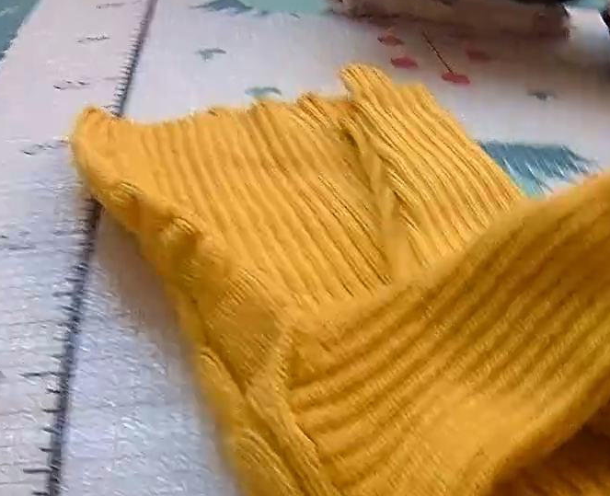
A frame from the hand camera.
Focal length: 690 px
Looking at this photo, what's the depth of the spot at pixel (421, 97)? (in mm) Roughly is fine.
417 mm.
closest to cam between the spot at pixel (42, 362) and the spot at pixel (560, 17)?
The spot at pixel (42, 362).
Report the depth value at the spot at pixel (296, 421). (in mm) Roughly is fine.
220 mm.
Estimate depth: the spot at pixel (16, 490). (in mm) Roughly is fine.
235 mm.
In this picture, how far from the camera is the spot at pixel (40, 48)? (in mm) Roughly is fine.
582 mm.
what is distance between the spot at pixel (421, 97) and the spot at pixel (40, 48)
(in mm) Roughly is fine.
367 mm.
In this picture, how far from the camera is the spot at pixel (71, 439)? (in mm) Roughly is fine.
255 mm.
